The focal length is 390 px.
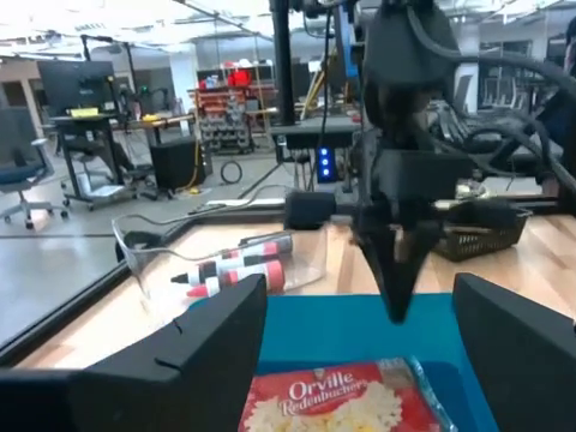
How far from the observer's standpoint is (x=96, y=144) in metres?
4.29

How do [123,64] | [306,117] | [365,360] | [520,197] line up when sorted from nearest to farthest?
[365,360]
[520,197]
[306,117]
[123,64]

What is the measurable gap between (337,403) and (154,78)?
5474mm

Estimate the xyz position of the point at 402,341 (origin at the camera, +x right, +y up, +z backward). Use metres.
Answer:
(0.105, -0.115, -0.346)

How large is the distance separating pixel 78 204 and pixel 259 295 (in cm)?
508.1

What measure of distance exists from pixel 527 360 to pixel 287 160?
46.02 inches

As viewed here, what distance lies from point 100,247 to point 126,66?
9.251ft

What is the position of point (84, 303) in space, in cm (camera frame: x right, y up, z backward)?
(-26.2, -11.3, -53.0)

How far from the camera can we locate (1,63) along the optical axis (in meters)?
4.92

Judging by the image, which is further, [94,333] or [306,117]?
[306,117]

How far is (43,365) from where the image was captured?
1.388ft

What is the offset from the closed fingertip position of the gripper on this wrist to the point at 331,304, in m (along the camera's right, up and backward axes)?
(0.019, -0.060, -0.244)

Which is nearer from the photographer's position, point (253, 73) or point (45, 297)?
point (45, 297)

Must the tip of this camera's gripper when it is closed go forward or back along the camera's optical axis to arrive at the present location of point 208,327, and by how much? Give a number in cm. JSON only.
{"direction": "back", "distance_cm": 3.5}

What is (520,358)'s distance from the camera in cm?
7.2

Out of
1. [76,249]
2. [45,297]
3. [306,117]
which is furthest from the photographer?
[76,249]

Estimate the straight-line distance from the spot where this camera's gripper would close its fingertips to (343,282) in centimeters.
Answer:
41.7

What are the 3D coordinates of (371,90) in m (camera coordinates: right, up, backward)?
(0.061, 0.092, -0.279)

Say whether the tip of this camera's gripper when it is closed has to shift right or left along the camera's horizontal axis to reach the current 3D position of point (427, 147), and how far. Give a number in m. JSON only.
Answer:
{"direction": "right", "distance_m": 0.089}

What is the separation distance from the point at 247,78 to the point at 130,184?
6.681 ft

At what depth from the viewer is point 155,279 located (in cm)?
48.3

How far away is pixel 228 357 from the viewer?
7.7cm

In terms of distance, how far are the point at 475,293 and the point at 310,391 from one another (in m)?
0.25

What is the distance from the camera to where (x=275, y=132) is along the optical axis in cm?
115.6

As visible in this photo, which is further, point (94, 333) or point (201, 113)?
point (201, 113)

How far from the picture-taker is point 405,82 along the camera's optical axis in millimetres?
249

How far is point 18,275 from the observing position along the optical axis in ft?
9.57
